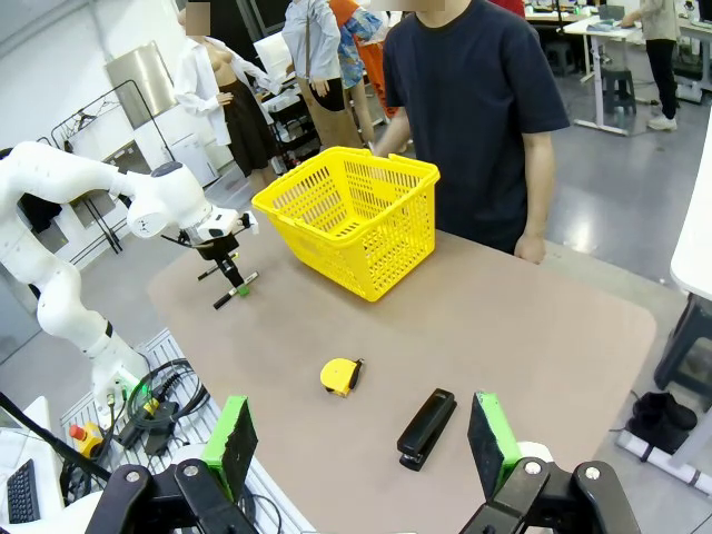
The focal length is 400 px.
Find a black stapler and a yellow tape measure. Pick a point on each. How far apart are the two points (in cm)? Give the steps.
Black stapler: at (428, 428), depth ≈ 51.1 cm
Yellow tape measure: at (339, 376), depth ≈ 64.4 cm
Offset in the image plane ≈ 13.1 cm
Depth offset = 64.4 − 51.1 = 13.3 cm
Total distance = √(offset in the image plane² + depth offset²) = √(13.1² + 13.3²) = 18.7 cm
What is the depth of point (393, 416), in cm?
58.7
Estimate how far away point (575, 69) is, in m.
3.970
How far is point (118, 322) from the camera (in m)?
2.778
